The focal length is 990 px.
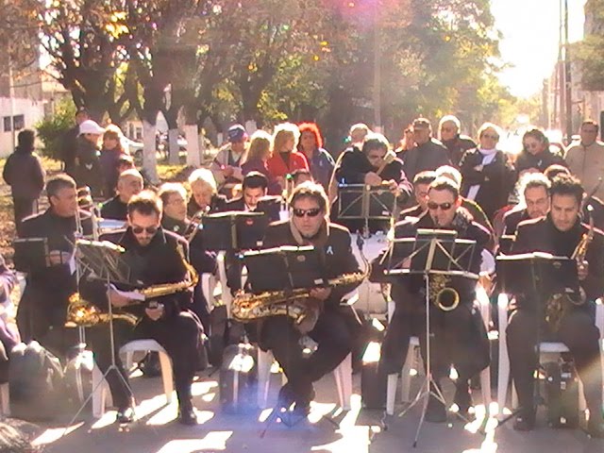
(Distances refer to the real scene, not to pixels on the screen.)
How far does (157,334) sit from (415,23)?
1524 inches

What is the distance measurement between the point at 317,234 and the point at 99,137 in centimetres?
669

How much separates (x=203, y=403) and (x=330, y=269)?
1328 millimetres

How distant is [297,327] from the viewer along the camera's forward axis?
6.01 metres

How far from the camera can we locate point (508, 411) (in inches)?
242

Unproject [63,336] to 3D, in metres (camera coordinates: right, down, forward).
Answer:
(-1.67, 0.77, 6.94)

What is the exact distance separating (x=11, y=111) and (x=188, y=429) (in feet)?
150

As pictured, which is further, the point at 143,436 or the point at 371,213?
the point at 371,213

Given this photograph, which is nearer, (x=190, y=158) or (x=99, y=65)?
(x=99, y=65)

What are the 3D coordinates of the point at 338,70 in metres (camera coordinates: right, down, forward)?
(1.41, -6.07, 38.47)

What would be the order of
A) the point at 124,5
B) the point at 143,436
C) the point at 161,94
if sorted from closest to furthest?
the point at 143,436
the point at 124,5
the point at 161,94

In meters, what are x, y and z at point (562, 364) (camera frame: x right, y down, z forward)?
(1.58, 0.84, 6.00)

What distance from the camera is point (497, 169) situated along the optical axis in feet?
31.8

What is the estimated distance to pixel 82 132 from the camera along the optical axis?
39.3 ft

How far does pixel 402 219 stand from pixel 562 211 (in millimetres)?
1424

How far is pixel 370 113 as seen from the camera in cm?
4172

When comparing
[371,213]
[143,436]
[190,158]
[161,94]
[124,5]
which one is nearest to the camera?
[143,436]

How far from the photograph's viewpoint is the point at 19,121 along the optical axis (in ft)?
170

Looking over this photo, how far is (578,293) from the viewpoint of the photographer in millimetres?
5793

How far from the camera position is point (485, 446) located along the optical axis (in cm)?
555

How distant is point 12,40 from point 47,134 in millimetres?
19291

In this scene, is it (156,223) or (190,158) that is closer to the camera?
(156,223)

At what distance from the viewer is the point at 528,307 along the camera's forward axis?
5.85 meters
